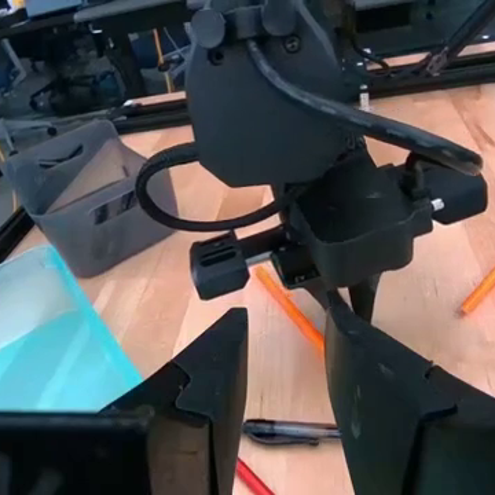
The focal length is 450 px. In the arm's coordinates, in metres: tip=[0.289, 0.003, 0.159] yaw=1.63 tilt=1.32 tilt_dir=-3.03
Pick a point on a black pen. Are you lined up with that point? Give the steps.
Black pen: at (268, 432)
Where the gripper would land, going straight down: below the image
Gap right in the image ≈ -0.028 m
Gap up in the image ≈ 0.080 m
Image right, in the arm's axes = (cos(yaw), sin(yaw)) = (cos(1.63), sin(1.63)) = (-0.059, 0.998)
Image up, in the arm's axes = (-sin(yaw), cos(yaw)) = (-0.998, -0.059)
Move = gap right × image right + gap up × image up = -0.028 × (-0.059, 0.998) + 0.080 × (-0.998, -0.059) = (-0.078, -0.033) m
Target = tip + move = (0.289, 0.003) + (-0.078, -0.033) = (0.211, -0.030) m
Length of the move = √((-0.078)² + (-0.033)²) = 0.085 m
Lined up (within 0.02 m)? 0.085 ≥ 0.02, so no
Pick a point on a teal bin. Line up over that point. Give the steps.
Teal bin: at (6, 345)
Where the gripper would land, going straight down: below the image
Gap right in the image ≈ -0.259 m
Gap up in the image ≈ 0.192 m
Image right, in the arm's axes = (cos(yaw), sin(yaw)) = (cos(1.63), sin(1.63)) = (-0.059, 0.998)
Image up, in the arm's axes = (-sin(yaw), cos(yaw)) = (-0.998, -0.059)
Move = gap right × image right + gap up × image up = -0.259 × (-0.059, 0.998) + 0.192 × (-0.998, -0.059) = (-0.176, -0.270) m
Target = tip + move = (0.289, 0.003) + (-0.176, -0.270) = (0.113, -0.267) m
Length of the move = √((-0.176)² + (-0.270)²) = 0.322 m
Lined up before the move (within 0.02 m)? 0.322 ≥ 0.02, so no
